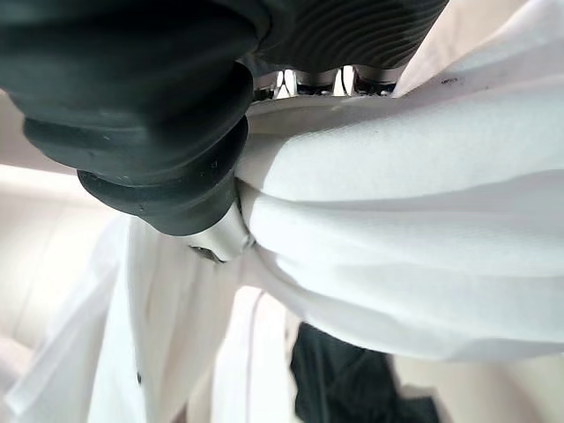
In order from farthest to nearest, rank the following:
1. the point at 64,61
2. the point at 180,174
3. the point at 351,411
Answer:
the point at 351,411 → the point at 180,174 → the point at 64,61

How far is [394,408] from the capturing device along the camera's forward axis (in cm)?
37.0

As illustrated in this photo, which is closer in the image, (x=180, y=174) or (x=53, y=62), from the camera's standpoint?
(x=53, y=62)

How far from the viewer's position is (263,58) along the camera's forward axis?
0.243 ft

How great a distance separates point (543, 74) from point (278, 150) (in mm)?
78

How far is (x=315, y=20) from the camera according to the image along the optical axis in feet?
0.212

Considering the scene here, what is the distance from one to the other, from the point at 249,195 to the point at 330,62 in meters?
0.044

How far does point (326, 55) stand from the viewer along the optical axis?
7.6 centimetres

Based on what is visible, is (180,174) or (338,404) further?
(338,404)

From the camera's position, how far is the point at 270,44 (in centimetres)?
6.9

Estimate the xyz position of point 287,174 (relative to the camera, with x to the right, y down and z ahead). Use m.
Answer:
(0.004, -0.014, 0.075)

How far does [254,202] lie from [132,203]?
3.2 cm

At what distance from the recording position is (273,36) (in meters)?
0.066

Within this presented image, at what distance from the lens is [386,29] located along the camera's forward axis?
68 millimetres

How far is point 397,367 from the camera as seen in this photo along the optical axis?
1.275 ft

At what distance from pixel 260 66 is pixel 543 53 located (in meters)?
0.092

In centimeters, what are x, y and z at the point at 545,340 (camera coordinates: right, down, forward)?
(8.2, 3.5, 8.2)
